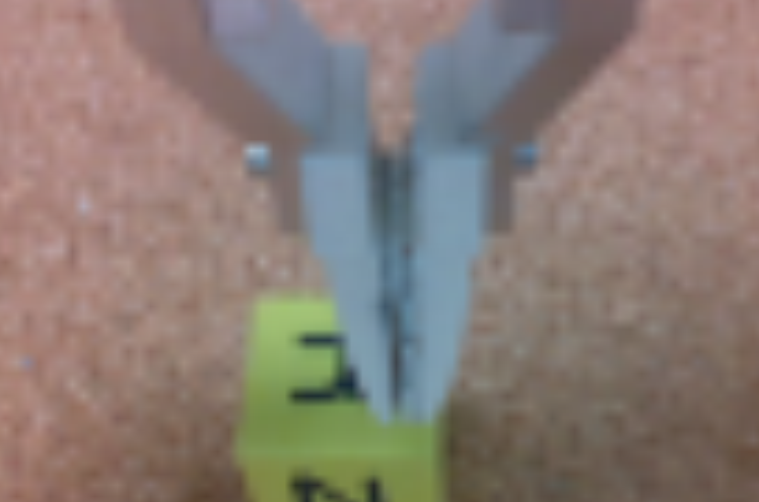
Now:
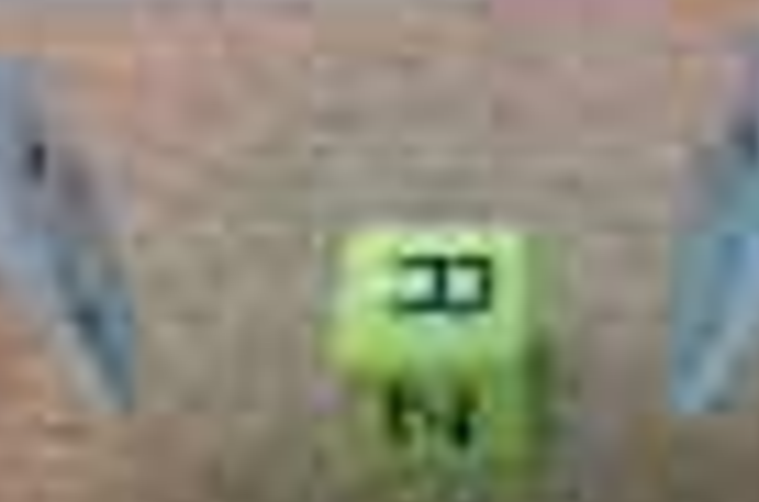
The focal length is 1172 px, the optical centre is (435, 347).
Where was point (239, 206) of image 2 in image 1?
[155, 243]
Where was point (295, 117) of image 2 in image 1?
[217, 142]
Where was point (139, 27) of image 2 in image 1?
[55, 34]
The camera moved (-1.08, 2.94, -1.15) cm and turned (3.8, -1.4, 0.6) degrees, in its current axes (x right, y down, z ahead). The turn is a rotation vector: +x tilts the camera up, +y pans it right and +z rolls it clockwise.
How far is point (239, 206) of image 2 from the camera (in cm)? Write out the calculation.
Match in image 1: (155, 243)
Lens distortion: small
With the camera's turn undone = (155, 243) rotated by (-3.8, 1.4, -0.6) degrees = (185, 324)
Parallax in y = 324 - 206 = 118 px
Pixels from centre = 324 - 347 = -23 px
Depth = (focal length * move down - pixels from centre * move ahead) / parallax = (1172 * 2.94 - (-23) * (-1.15)) / 118 = (3445.68 - 26.45) / 118 = 3419.23 / 118 = 29.0 cm
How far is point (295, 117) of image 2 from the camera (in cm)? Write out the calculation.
Match in image 1: (217, 142)
Lens distortion: small
With the camera's turn undone = (217, 142) rotated by (-3.8, 1.4, -0.6) degrees = (247, 224)
Parallax in y = 224 - 117 = 107 px
Pixels from centre = 224 - 347 = -123 px
Depth = (focal length * move down - pixels from centre * move ahead) / parallax = (1172 * 2.94 - (-123) * (-1.15)) / 107 = (3445.68 - 141.45) / 107 = 3304.23 / 107 = 30.9 cm
